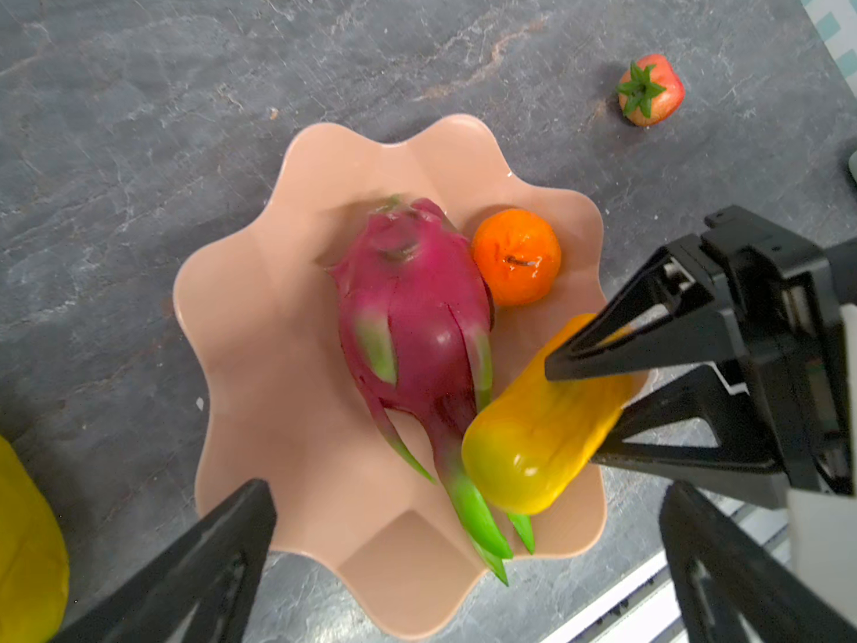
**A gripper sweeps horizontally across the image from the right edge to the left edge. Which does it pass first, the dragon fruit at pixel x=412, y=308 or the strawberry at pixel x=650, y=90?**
the strawberry

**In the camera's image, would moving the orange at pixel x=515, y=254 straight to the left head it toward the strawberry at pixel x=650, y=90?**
no

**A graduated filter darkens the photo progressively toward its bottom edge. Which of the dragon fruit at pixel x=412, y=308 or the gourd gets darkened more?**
the gourd

